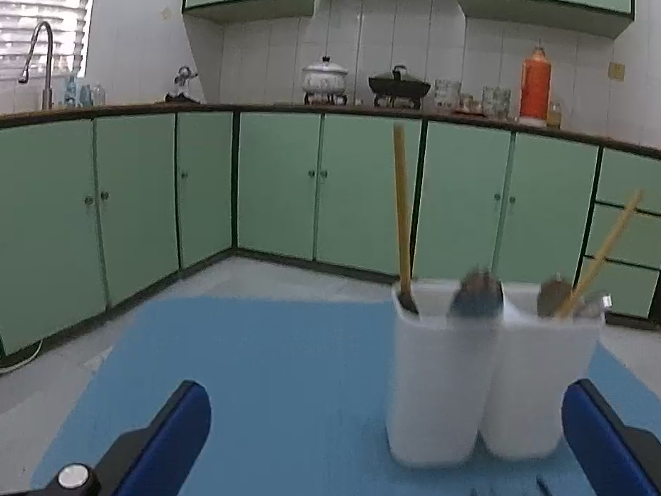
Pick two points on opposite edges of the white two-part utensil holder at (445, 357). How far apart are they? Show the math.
Real span ≈ 13.7 cm
Edge pixels: (441, 465), (448, 281)
Span in pixels = √((448 - 441)² + (465 - 281)²) = 184 px
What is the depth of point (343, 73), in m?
2.037
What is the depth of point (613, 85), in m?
1.902
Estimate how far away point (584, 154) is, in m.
1.574
